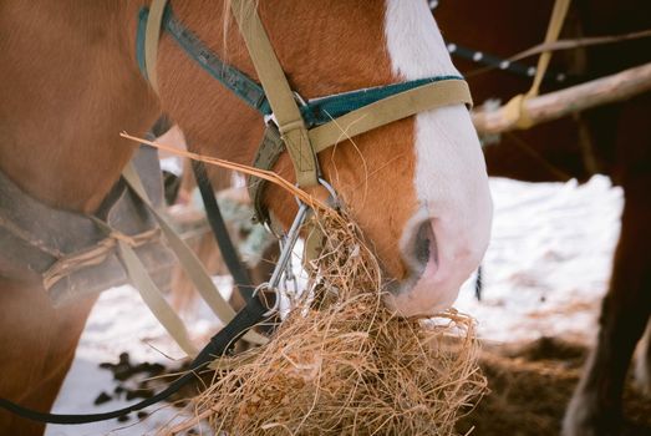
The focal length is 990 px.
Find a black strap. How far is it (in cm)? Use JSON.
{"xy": [222, 232], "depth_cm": 172.6}
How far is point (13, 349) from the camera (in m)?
1.620
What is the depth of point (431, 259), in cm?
124.5
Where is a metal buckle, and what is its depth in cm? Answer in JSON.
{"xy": [284, 258], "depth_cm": 128.8}
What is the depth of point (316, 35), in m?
1.283
